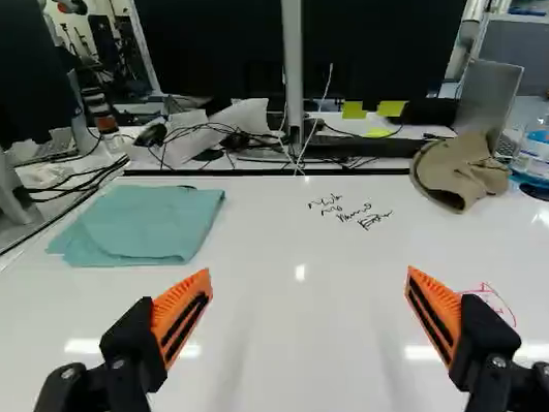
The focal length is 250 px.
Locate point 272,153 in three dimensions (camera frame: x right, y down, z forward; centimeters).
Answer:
(-0.3, -14.9, 72.1)

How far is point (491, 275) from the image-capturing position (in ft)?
1.050

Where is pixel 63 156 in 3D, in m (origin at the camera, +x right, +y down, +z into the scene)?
(-0.722, -0.168, 0.944)

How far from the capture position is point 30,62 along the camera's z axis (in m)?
0.671

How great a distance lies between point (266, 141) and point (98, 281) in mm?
574

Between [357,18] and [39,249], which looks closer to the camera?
[39,249]

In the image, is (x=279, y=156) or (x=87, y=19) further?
(x=87, y=19)

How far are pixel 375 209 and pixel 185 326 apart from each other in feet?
1.411

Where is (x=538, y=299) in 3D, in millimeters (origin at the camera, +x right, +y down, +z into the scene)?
(355, 126, 278)

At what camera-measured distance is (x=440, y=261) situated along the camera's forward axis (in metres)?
0.351

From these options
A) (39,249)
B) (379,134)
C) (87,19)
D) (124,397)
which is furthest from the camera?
(87,19)

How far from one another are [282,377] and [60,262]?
395 mm

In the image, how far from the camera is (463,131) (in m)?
0.760

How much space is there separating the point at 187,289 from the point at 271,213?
0.348 metres

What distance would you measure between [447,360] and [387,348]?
0.547ft

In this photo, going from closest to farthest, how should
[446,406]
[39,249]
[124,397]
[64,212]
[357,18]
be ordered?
[124,397] < [446,406] < [39,249] < [357,18] < [64,212]

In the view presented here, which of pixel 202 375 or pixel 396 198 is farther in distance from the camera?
pixel 396 198

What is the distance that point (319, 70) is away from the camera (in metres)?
0.647

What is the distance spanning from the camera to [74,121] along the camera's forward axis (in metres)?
0.931

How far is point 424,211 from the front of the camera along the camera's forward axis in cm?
46.7

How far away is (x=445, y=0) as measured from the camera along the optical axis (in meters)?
0.544

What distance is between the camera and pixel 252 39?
637 millimetres

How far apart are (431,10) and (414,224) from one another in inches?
20.53
